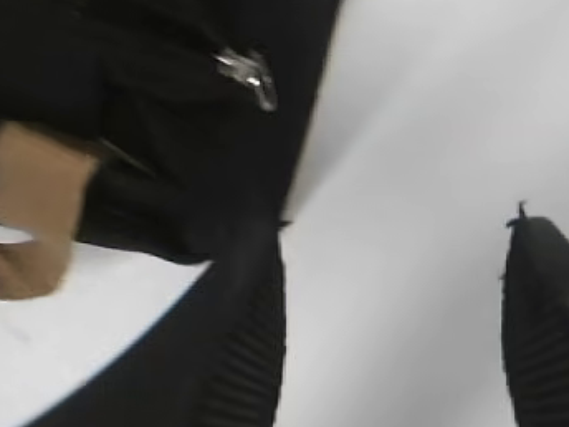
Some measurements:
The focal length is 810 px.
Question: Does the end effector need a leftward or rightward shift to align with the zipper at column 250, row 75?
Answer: left

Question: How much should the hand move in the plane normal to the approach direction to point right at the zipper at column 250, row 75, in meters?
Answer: left by 0.057 m, down by 0.049 m

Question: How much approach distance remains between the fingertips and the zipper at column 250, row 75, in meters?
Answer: about 0.212 m

